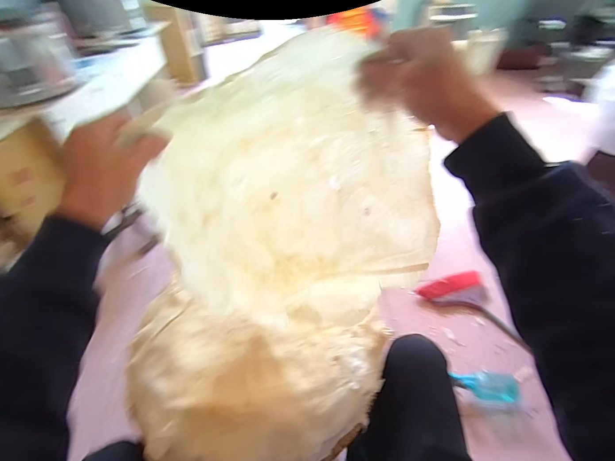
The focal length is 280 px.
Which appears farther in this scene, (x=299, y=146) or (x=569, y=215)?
(x=299, y=146)

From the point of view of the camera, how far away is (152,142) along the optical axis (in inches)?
12.20

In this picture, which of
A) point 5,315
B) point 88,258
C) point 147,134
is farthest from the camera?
point 147,134

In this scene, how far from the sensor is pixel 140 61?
1.948 m

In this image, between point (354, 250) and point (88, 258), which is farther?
point (354, 250)

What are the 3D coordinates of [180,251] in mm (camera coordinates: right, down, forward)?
(-194, 32, 427)

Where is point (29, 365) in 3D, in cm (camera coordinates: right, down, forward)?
(-21.7, 10.5, 21.9)

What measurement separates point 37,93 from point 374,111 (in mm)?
1481

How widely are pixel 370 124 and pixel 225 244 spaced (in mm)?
265

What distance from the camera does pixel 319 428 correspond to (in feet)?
1.340

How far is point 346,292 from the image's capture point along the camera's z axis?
45.2 cm

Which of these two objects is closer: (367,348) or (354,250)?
(354,250)

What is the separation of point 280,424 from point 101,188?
0.378 meters

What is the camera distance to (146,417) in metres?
0.439

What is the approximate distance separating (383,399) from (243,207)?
42.1cm

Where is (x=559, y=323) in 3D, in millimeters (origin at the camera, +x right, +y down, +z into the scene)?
(197, 73, 220)

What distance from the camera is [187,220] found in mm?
392

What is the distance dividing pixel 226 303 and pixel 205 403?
0.149 m

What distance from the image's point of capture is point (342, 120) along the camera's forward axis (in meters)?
0.319

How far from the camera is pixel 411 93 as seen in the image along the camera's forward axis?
26.1 cm

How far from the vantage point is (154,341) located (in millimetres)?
485

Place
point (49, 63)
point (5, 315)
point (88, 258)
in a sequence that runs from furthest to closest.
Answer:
point (49, 63) → point (88, 258) → point (5, 315)

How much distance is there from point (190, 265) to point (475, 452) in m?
0.978
